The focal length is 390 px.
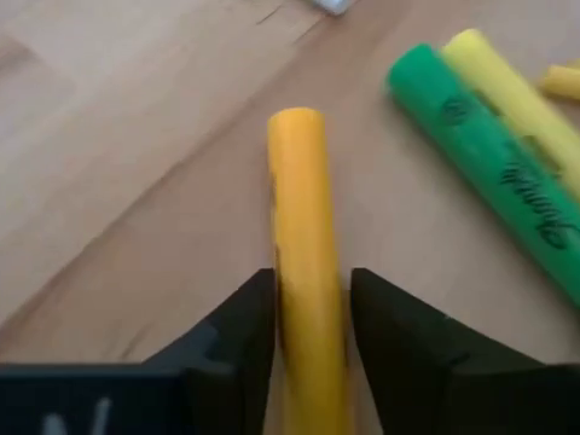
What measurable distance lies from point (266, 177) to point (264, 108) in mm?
27

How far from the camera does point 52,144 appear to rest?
0.129 meters

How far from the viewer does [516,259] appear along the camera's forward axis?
0.410 feet

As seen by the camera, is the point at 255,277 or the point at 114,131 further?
the point at 114,131

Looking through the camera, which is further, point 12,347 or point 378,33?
point 378,33

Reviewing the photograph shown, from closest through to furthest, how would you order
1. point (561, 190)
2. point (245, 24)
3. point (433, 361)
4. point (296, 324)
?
point (433, 361) → point (296, 324) → point (561, 190) → point (245, 24)

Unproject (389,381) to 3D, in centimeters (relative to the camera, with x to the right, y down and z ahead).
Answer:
(2.0, 3.3, 7.9)

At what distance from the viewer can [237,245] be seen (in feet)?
0.395

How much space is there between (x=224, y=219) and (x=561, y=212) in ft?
0.326

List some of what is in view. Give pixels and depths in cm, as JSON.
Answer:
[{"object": "chunky orange-yellow marker", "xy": [305, 230], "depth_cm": 10.3}, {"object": "chunky yellow marker", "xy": [555, 144], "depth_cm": 12.3}, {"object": "chunky green marker", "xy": [506, 207], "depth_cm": 11.8}]

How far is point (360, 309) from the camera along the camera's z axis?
94 millimetres

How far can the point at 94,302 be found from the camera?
0.111 meters

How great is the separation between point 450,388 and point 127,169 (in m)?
0.112

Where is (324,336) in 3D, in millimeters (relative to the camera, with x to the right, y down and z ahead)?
(8, 29, 95)

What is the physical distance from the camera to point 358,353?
0.108 meters

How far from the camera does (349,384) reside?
10.2 centimetres

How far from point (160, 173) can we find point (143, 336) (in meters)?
0.052

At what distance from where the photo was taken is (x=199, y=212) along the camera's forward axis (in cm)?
12.4
